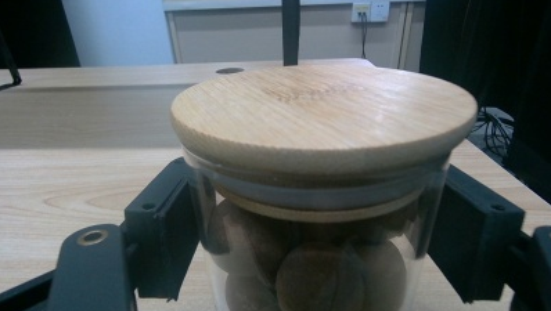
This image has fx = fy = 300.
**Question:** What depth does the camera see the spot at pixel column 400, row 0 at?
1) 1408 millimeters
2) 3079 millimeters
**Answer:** 1

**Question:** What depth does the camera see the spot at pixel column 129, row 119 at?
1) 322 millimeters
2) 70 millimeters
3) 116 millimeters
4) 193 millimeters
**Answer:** 1

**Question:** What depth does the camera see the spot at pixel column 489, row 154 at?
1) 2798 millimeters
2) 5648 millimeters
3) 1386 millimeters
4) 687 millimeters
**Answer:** 3

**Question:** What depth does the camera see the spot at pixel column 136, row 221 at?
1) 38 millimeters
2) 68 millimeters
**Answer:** 2

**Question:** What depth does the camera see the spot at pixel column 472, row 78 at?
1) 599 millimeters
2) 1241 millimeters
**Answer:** 2

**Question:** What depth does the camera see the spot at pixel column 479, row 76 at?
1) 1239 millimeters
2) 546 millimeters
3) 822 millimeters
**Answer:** 1

